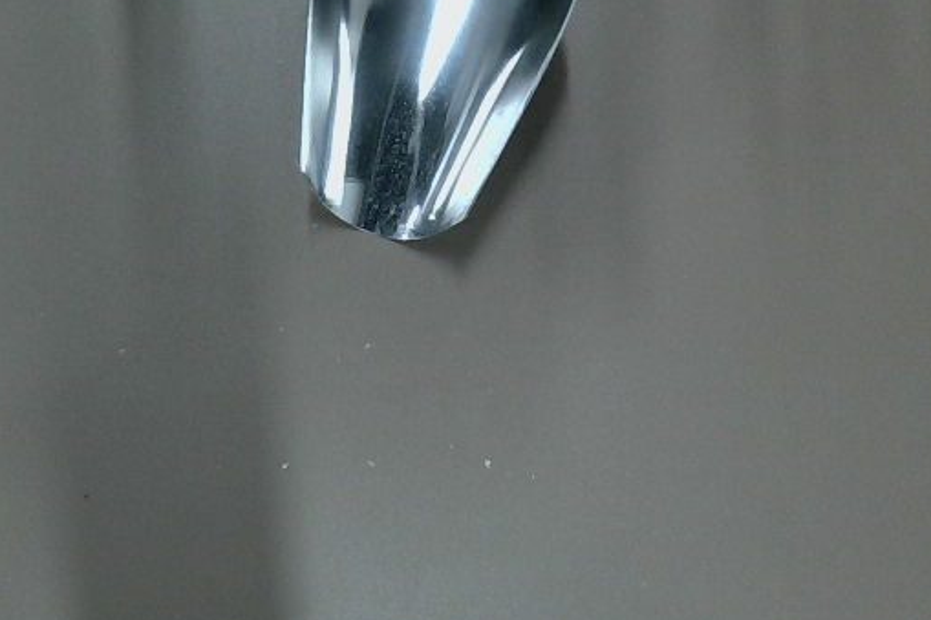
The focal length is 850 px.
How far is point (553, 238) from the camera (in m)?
0.345
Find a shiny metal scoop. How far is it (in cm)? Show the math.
Pixel: (434, 37)
Opposite edges: (304, 81), (532, 93)
Apparent size = √((532 - 304)² + (93 - 81)²) = 228 px
Real size ≈ 8.7 cm
Distance from the camera = focal length · real size / apparent size = 850 · 8.7 / 228 = 32.4 cm
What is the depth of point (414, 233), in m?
0.333
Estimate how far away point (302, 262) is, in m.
0.347
